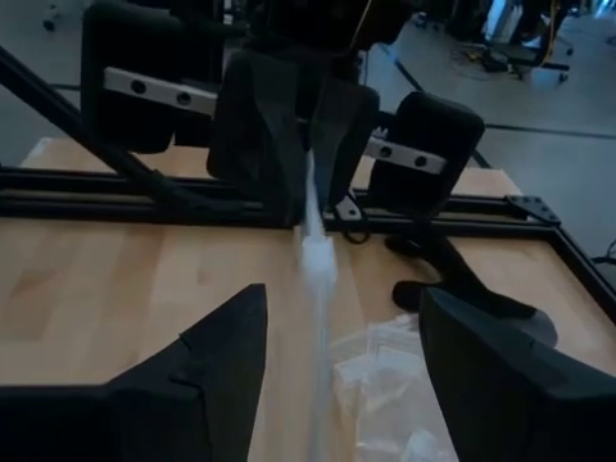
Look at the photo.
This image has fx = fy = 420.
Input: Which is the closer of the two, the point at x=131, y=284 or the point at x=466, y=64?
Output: Going with the point at x=131, y=284.
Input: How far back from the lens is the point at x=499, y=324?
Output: Roughly 8.2 centimetres.
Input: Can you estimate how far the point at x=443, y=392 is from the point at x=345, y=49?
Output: I get 17.1 centimetres.
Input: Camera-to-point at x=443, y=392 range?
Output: 9.0 centimetres or so.
